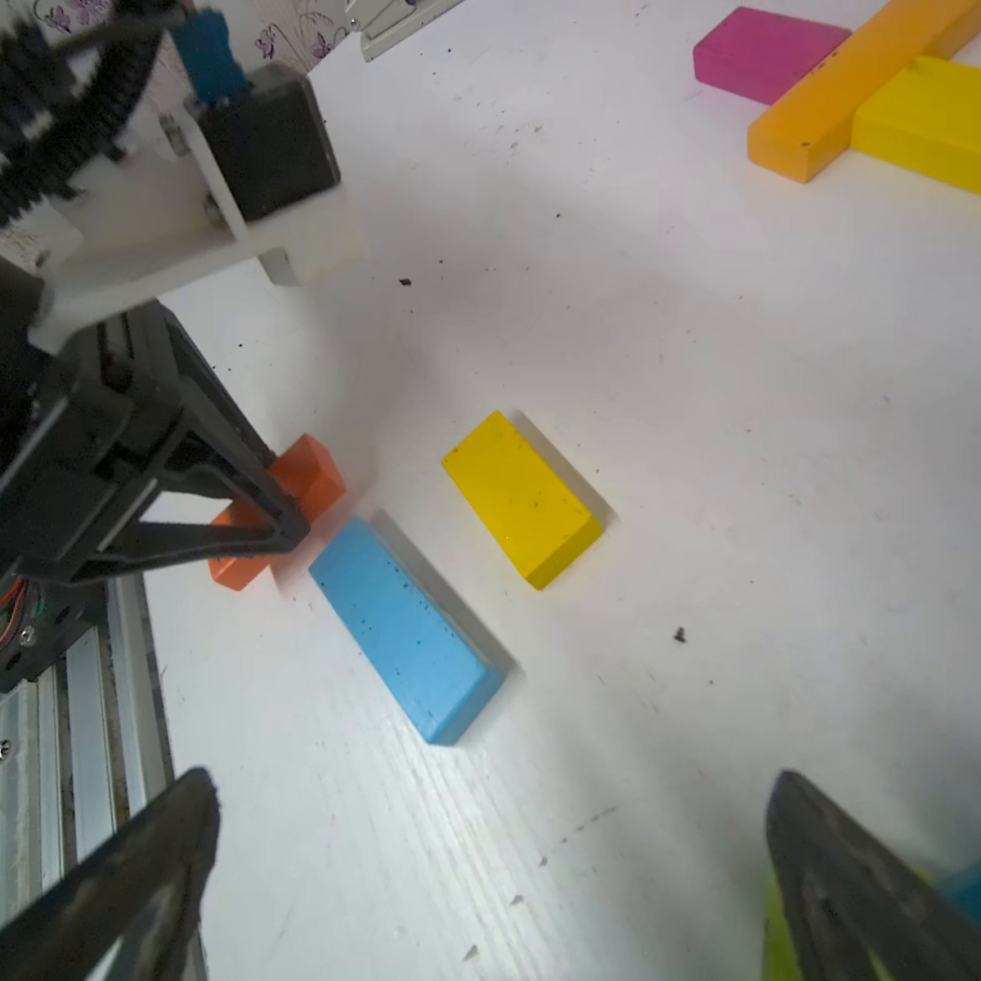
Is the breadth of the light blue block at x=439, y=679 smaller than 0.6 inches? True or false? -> False
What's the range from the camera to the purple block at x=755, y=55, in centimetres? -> 23.6 centimetres
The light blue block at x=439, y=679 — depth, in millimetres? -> 176 millimetres
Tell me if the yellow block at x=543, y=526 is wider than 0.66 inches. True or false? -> True
